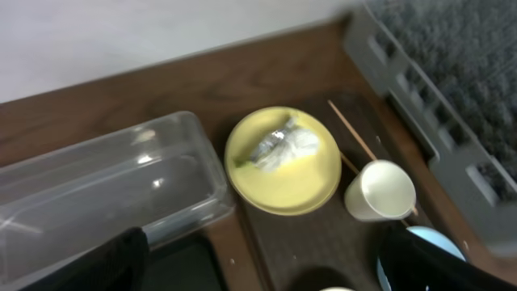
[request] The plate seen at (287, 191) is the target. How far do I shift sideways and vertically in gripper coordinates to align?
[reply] Right by 0.04 m; down by 0.18 m
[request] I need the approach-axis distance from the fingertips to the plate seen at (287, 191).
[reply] Approximately 0.27 m
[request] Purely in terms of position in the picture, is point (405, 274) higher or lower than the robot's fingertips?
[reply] Lower
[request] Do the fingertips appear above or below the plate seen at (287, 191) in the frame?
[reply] Below
